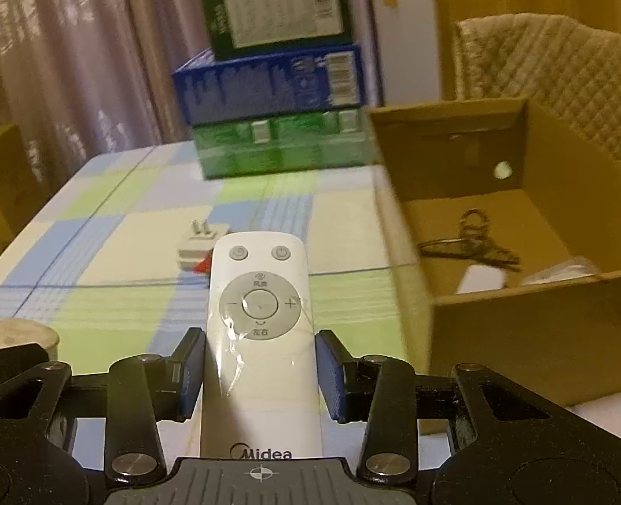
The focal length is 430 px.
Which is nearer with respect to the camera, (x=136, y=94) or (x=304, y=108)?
(x=304, y=108)

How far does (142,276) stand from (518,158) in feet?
1.64

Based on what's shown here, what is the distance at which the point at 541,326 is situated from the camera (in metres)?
0.23

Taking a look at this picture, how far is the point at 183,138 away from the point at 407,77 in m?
0.93

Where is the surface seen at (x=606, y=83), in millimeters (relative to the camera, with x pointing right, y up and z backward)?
(612, 327, -680)

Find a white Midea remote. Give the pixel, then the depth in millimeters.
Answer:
[260, 328], 146 millimeters

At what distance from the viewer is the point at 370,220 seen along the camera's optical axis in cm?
53.2

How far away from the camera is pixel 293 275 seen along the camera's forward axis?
0.534ft

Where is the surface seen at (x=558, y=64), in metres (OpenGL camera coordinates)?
(0.490, 0.350, -0.680)

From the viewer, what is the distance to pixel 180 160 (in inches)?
30.48

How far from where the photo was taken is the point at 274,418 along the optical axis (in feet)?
0.42

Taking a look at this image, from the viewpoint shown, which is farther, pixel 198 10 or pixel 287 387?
pixel 198 10

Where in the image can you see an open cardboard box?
[551,328]

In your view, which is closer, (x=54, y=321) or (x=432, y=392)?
(x=432, y=392)

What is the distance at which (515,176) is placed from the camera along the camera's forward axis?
528 mm

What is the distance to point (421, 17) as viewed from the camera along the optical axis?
0.80 metres

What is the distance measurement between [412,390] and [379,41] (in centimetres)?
153.4

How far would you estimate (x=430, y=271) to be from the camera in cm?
43.6

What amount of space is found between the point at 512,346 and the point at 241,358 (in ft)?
0.57
